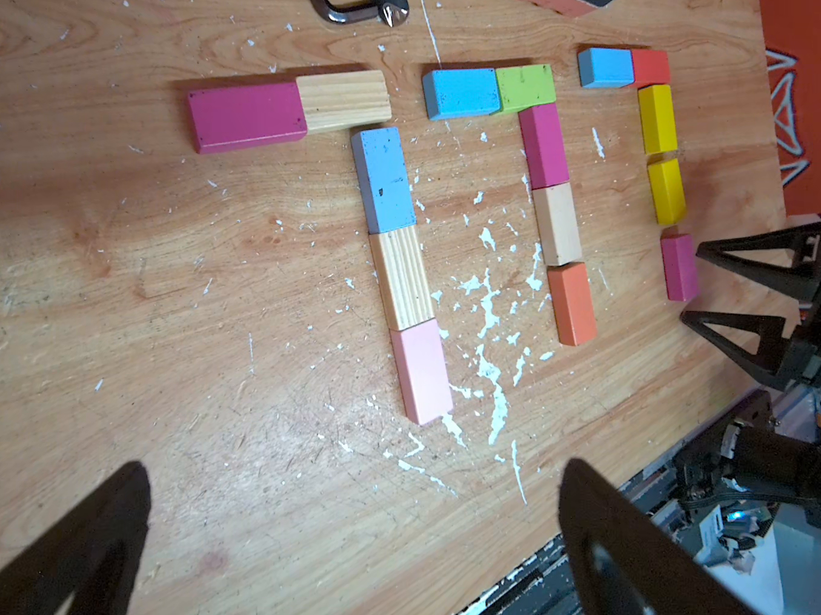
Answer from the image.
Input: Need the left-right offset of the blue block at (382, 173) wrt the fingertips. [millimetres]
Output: 18 millimetres right
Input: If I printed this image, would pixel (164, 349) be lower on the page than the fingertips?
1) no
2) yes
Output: 1) no
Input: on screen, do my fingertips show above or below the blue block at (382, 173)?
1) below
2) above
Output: 1) below
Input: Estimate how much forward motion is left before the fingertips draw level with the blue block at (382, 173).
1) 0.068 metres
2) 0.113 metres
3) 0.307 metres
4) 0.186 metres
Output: 4) 0.186 metres
